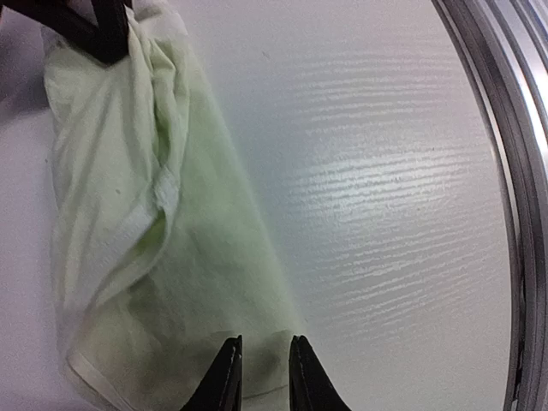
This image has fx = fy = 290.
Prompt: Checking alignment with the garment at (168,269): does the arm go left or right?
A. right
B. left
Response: B

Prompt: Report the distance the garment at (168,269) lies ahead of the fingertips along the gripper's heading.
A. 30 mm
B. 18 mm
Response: A

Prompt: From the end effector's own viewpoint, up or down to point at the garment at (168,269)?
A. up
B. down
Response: A

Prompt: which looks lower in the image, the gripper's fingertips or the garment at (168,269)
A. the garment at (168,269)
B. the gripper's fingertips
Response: B

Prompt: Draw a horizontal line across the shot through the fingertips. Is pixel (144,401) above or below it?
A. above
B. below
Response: B

